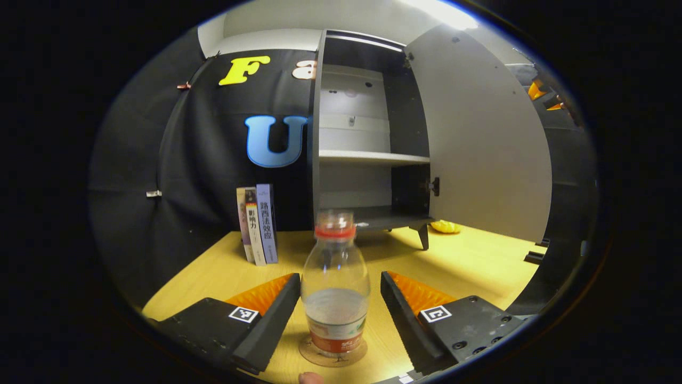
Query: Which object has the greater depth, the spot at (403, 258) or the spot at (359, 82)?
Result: The spot at (359, 82) is more distant.
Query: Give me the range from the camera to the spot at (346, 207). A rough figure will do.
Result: 696 mm, roughly.
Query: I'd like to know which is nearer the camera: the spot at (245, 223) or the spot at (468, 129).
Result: The spot at (468, 129), it seems.
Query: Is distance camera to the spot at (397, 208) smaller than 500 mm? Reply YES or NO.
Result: NO
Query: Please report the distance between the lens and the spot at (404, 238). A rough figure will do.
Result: Roughly 663 mm from the viewpoint.
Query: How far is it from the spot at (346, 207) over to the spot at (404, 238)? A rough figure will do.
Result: That's roughly 294 mm.
